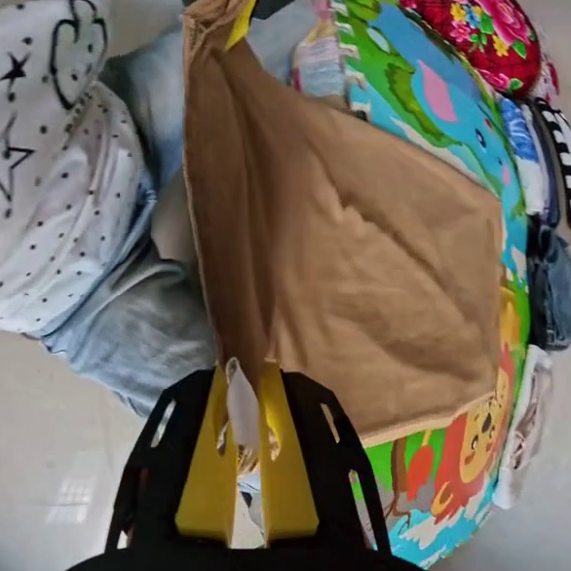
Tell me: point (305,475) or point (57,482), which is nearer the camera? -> Point (305,475) is closest.
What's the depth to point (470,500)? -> Roughly 58.0 cm from the viewpoint.
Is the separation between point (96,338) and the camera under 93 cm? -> yes
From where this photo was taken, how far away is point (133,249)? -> Point (133,249) sits about 50.0 cm away.
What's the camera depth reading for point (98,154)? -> 32.8 cm or so.
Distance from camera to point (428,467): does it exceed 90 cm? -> no
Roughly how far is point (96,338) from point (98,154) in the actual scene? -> Approximately 31.7 cm.
